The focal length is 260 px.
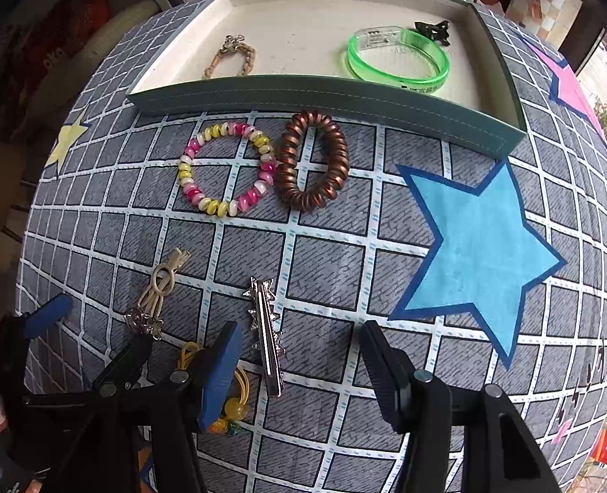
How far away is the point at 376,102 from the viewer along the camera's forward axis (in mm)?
126

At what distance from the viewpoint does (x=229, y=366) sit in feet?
0.30

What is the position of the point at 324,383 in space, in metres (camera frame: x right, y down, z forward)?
(0.011, 0.071, 0.119)

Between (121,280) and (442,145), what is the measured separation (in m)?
0.24

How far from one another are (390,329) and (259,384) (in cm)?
7.6

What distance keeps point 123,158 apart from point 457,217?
0.26 m

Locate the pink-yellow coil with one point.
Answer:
[225, 170]

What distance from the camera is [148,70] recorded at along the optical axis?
157mm

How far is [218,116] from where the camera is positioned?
0.17 m

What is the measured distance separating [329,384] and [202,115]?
20.1cm

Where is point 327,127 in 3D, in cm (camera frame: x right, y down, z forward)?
(1.4, -6.9, 13.7)

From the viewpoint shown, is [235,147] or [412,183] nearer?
[412,183]

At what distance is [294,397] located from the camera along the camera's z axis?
0.392 feet

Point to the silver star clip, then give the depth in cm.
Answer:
[266,335], 12.5 cm

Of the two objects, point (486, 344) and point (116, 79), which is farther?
point (116, 79)

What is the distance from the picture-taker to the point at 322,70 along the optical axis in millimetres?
157

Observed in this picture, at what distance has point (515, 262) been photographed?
4.53 inches

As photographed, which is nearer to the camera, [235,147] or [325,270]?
[325,270]

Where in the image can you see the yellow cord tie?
[234,402]

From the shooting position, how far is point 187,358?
0.415ft
